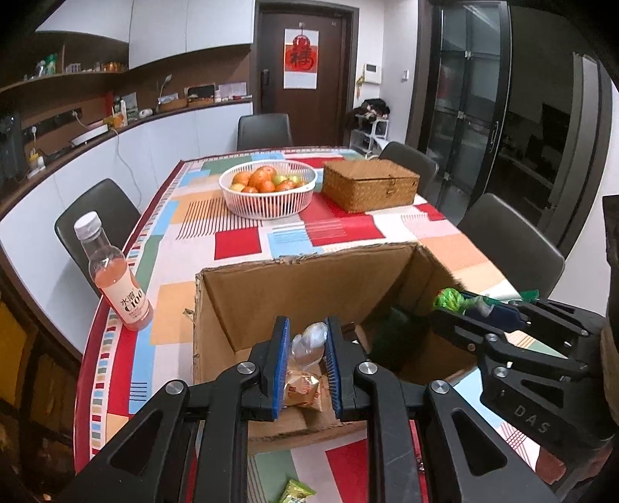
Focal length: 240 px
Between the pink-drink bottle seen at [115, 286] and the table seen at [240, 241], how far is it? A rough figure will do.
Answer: ~11 in.
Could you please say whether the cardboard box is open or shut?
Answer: It is open.
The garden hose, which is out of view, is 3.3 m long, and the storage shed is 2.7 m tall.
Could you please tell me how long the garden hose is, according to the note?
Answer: 3.3 m
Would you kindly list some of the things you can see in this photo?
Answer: I can see a table with a patterned cloth, a cardboard box, a bottle, a basket of fruit, a woven box, several chairs and black gripper parts.
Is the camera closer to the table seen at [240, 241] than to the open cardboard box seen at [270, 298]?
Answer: No.
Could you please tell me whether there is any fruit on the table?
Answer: Yes, there is fruit on the table.
